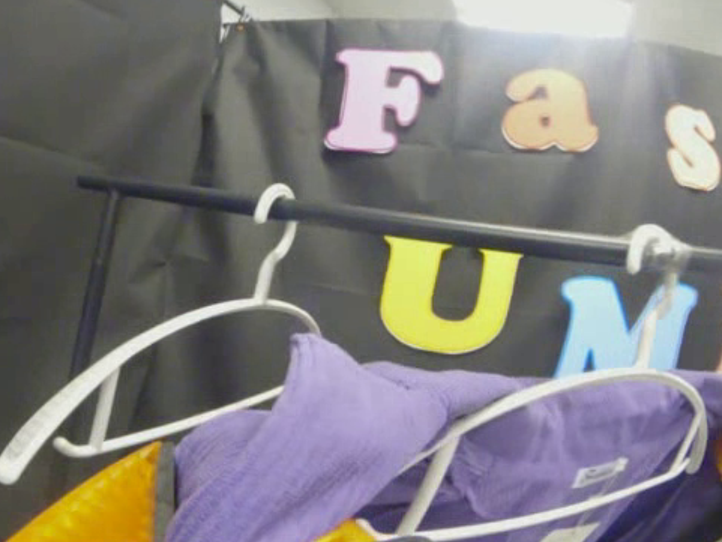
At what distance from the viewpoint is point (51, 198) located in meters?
0.791

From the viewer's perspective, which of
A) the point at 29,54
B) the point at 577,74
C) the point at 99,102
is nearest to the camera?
the point at 29,54

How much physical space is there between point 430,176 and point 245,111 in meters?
0.540

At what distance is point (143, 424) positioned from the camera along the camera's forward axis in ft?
3.296

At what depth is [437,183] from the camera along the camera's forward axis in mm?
1156

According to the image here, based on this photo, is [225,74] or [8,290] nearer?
[8,290]

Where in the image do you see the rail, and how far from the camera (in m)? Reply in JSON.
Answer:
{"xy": [493, 231], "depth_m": 0.296}

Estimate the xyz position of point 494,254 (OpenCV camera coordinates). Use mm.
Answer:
(319, -32, 1103)

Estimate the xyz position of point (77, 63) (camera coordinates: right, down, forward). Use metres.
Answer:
(-0.590, -0.511, 0.807)

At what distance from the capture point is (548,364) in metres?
1.013

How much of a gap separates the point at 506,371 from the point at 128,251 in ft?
3.013

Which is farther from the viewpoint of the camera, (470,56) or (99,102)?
(470,56)

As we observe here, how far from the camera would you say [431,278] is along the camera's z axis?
1128 mm

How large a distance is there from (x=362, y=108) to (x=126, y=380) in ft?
3.151

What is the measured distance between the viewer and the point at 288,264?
1152mm

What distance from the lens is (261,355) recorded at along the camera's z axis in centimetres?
106.3

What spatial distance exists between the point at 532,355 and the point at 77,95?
1.203m

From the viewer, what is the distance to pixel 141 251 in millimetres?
1022
